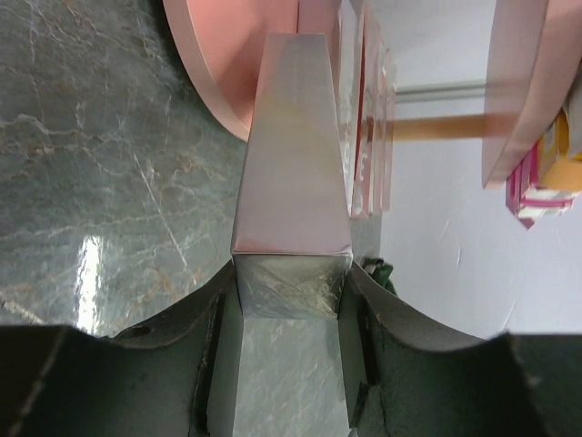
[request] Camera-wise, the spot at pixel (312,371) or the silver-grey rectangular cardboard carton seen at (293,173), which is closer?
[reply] the silver-grey rectangular cardboard carton seen at (293,173)
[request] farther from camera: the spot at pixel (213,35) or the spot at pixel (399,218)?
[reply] the spot at pixel (399,218)
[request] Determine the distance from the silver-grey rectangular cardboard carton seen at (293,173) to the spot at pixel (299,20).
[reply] 8.3 in
